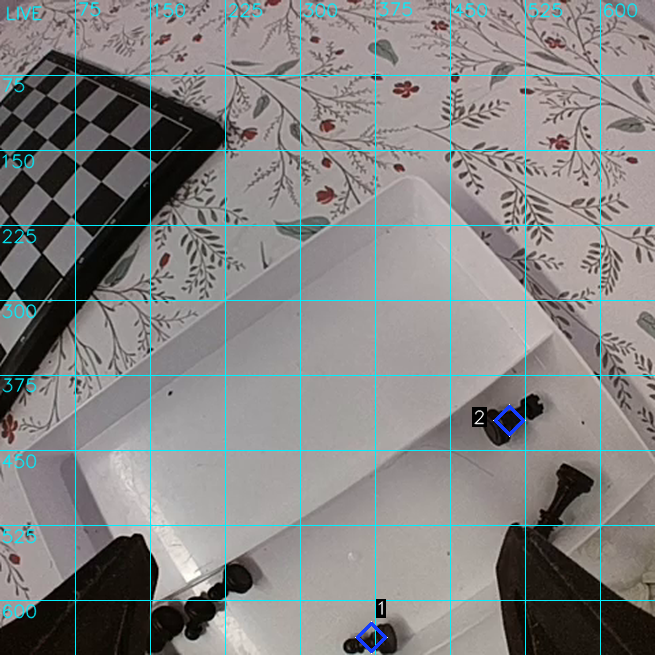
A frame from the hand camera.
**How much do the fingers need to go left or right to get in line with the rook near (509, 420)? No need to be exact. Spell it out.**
right eighty-seven millimetres

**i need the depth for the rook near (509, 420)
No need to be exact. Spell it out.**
one hundred ninety-seven millimetres

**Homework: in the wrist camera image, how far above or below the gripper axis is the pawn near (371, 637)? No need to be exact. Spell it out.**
down one hundred twenty millimetres

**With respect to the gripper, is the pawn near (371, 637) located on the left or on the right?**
right

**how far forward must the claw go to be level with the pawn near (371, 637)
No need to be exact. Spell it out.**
thirty-nine millimetres

